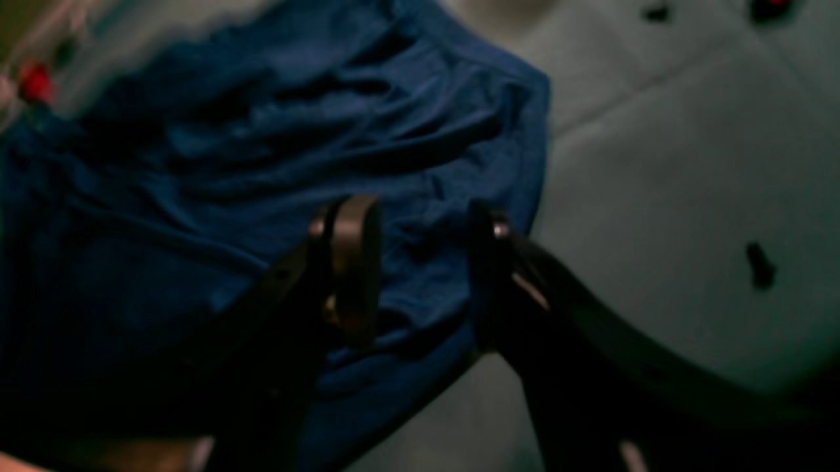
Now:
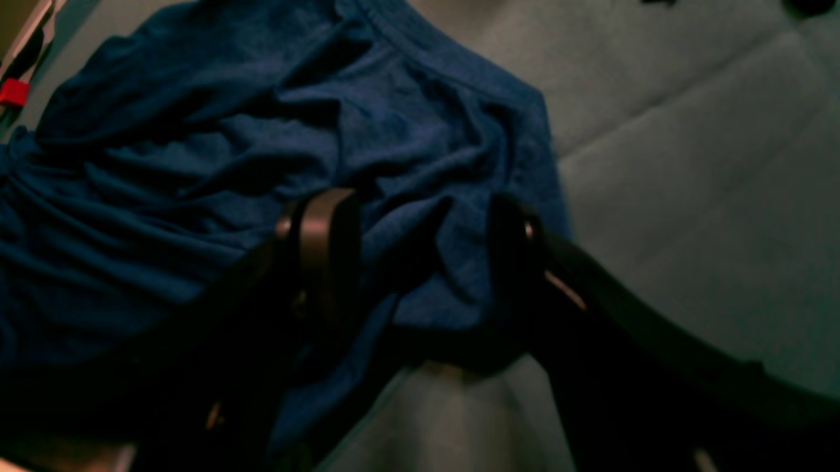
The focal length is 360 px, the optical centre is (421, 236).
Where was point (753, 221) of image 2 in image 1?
[740, 160]
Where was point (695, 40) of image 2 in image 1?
[687, 43]
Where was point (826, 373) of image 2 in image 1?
[804, 259]
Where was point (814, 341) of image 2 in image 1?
[793, 238]
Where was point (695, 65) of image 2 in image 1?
[689, 59]
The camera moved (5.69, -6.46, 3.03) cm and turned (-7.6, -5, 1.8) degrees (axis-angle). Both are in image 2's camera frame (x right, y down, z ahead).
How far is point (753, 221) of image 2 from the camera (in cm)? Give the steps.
In image 1: (740, 160)
Lens distortion: small
Corrected for the turn = (740, 160) rotated by (7.6, 5, -1.8) degrees = (813, 87)
Parallax in y = 87 − 221 = -134 px
Pixels from centre = 87 − 236 = -149 px
Depth = (focal length × move down − pixels from centre × move ahead) ÷ parallax = (360 × (-6.46) − (-149) × 3.03) ÷ (-134) = (-2325.6 − (-451.47)) ÷ (-134) = -1874.13 ÷ (-134) = 14.0 cm
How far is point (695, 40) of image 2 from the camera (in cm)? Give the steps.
In image 1: (687, 43)
Lens distortion: small
Corrected for the turn = (687, 43) rotated by (7.6, 5, -1.8) degrees = (759, -53)
Parallax in y = -53 − 40 = -93 px
Pixels from centre = -53 − 236 = -289 px
Depth = (focal length × move down − pixels from centre × move ahead) ÷ parallax = (360 × (-6.46) − (-289) × 3.03) ÷ (-93) = (-2325.6 − (-875.67)) ÷ (-93) = -1449.93 ÷ (-93) = 15.6 cm
